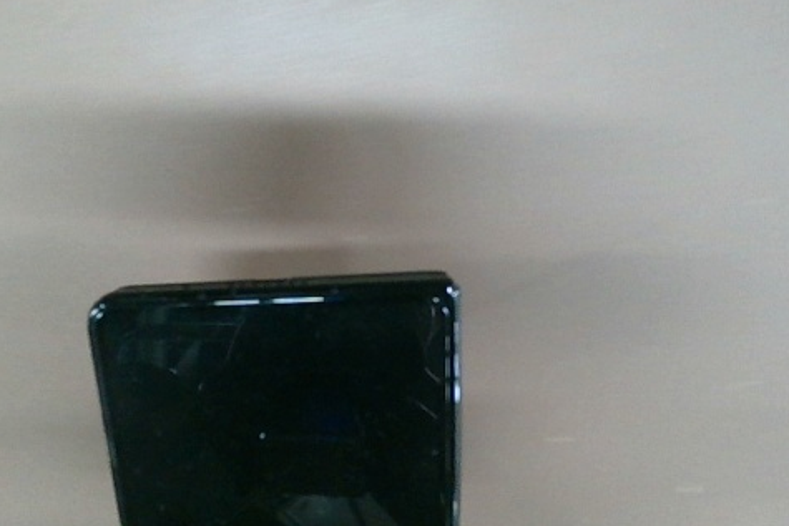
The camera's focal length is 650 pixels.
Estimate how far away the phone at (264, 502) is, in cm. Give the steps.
True size ≈ 7.0 cm
Endpoints: (118, 506), (457, 499)
Size in pixels = √((457 - 118)² + (506 - 499)²) = 339 px
Depth = focal length × true size / size in pixels = 650 × 7.0 / 339 = 13.4 cm
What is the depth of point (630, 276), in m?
0.205
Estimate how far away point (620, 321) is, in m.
0.211
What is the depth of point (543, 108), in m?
0.188
